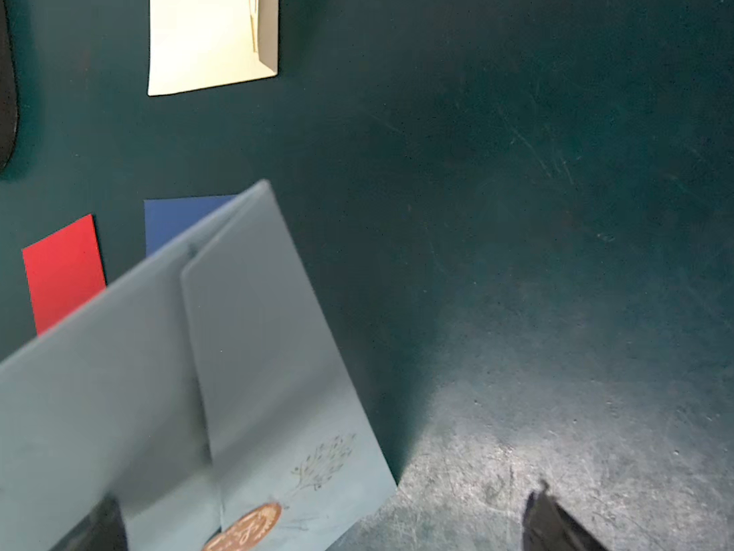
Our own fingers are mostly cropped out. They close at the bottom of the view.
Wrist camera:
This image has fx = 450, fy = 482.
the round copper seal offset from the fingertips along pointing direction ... 36 mm
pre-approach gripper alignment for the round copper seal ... 28 mm to the left / 57 mm down
